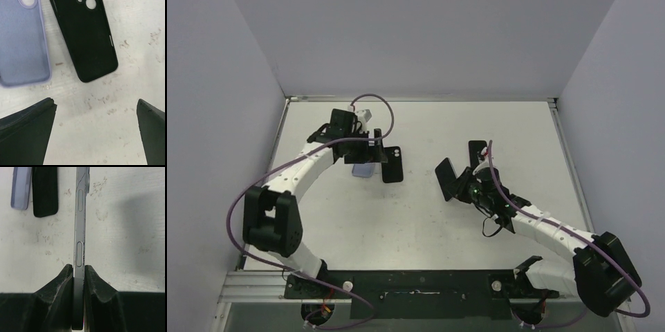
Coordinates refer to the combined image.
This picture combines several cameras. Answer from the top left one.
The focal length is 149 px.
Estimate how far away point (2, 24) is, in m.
0.197
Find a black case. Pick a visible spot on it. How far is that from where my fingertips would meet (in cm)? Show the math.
Where the fingertips would meet: pixel (94, 101), depth ≈ 14.9 cm
Black case: pixel (87, 38), depth ≈ 24.0 cm
Ahead = object depth - fingertip depth = 24.0 - 14.9 = 9.1 cm
Right of the fingertips ≈ -1.5 cm
Down from the fingertips ≈ -9.1 cm
Total distance = √(ahead² + right² + down²) = √(9.1² + (-1.5)² + (-9.1)²) = 13.0 cm
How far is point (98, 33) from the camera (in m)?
0.245
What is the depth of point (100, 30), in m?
0.245
